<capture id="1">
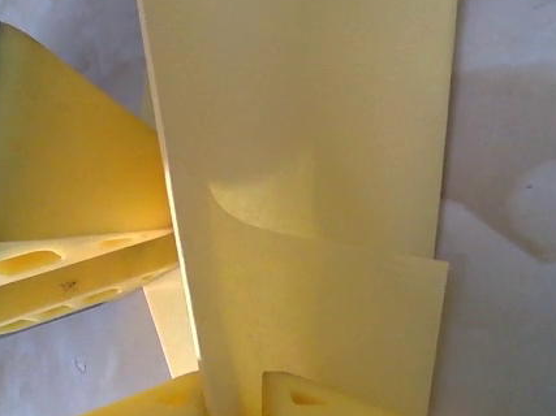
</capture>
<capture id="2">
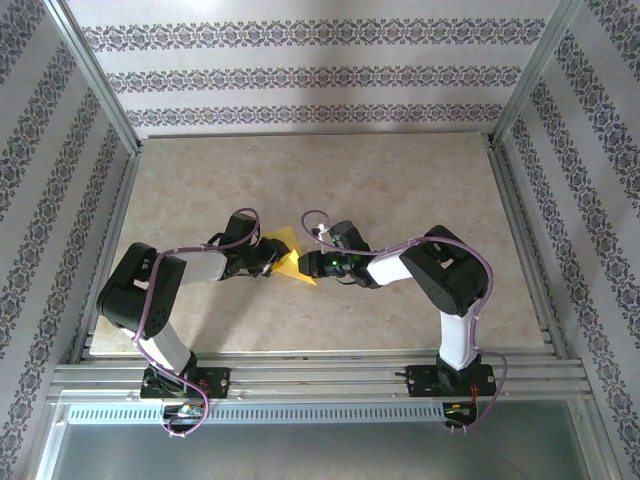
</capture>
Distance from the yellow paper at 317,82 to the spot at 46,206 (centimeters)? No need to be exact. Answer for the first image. 6
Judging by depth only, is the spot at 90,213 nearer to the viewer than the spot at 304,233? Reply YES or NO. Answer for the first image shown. YES.
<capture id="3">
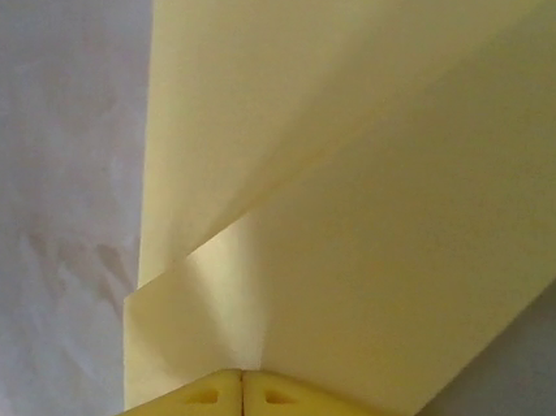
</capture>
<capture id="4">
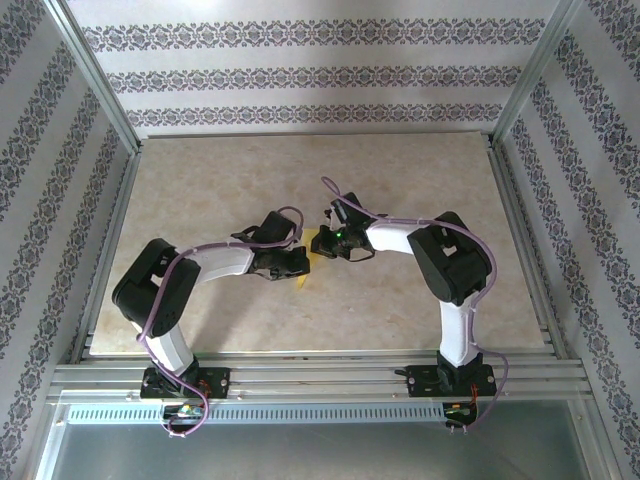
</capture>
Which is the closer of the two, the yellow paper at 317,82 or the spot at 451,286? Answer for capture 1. spot at 451,286
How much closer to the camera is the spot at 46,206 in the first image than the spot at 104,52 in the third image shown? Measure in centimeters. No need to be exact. 3
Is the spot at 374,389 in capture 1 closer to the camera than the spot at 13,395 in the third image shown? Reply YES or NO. YES.
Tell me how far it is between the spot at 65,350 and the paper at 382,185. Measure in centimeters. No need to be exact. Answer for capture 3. 12
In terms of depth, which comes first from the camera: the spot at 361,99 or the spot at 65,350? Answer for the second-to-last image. spot at 361,99
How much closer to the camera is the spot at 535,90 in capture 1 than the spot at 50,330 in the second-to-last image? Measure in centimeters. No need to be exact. 7
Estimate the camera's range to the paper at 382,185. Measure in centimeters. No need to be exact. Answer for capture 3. 7
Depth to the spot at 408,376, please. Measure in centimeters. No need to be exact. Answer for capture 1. 9
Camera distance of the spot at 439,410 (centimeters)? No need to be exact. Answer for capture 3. 8
